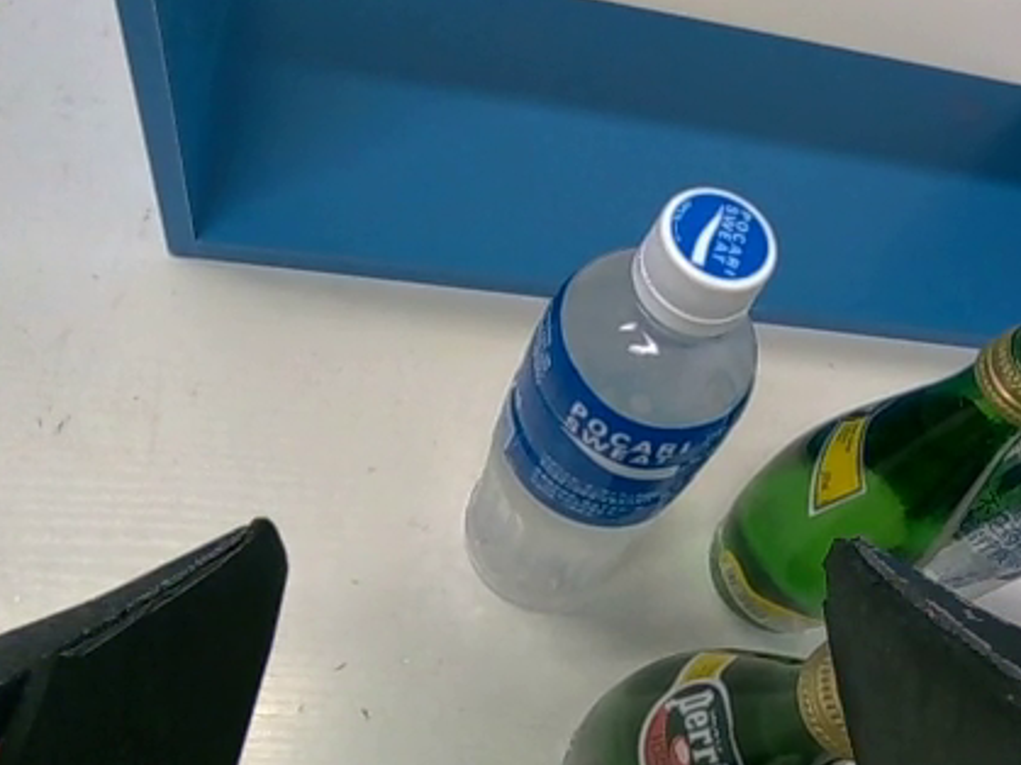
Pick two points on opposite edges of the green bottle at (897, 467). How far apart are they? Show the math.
Actual span ≈ 5.2 cm
Opposite edges: (863, 411), (942, 540)
Span in the image = √((942 − 863)² + (540 − 411)²) = 151 px
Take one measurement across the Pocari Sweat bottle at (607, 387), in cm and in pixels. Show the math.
Actual span ≈ 5.9 cm
Opposite edges: (533, 337), (709, 455)
Span in the image = √((709 − 533)² + (455 − 337)²) = 212 px
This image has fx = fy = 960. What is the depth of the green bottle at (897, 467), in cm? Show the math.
Distance = focal length × actual span / span in the image = 960 × 5.2 / 151 = 33.1 cm
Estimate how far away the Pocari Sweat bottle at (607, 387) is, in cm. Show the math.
Distance = focal length × actual span / span in the image = 960 × 5.9 / 212 = 26.7 cm
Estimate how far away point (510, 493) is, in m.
0.318
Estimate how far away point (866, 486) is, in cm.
31.1
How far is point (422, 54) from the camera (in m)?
0.490
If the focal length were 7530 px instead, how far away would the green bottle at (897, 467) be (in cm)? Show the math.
Distance = focal length × actual span / span in the image = 7530 × 5.2 / 151 = 259.3 cm
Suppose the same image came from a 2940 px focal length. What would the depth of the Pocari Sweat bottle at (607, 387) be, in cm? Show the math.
Distance = focal length × actual span / span in the image = 2940 × 5.9 / 212 = 81.8 cm
